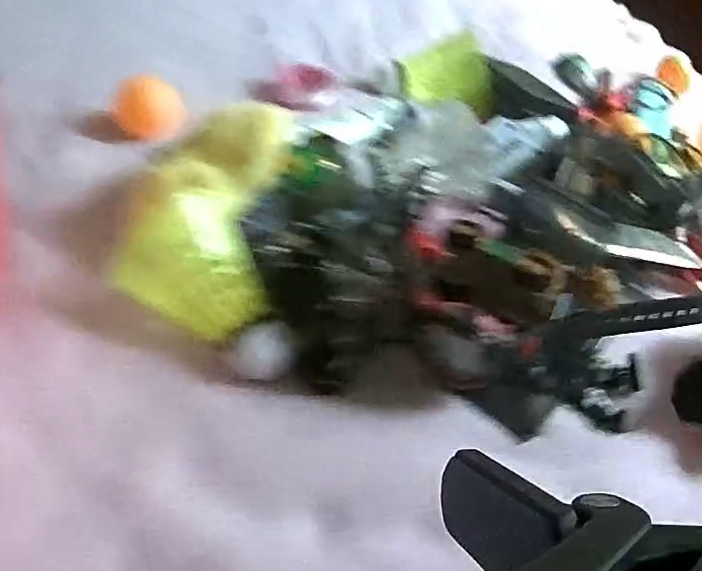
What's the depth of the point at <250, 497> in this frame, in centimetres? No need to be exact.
28 cm.
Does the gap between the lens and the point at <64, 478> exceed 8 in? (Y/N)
Y.
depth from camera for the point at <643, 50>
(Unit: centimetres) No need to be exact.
73 cm.
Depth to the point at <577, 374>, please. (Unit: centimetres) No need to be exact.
33 cm.
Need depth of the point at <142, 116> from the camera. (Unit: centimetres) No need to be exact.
44 cm.
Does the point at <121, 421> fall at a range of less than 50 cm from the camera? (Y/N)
Y.
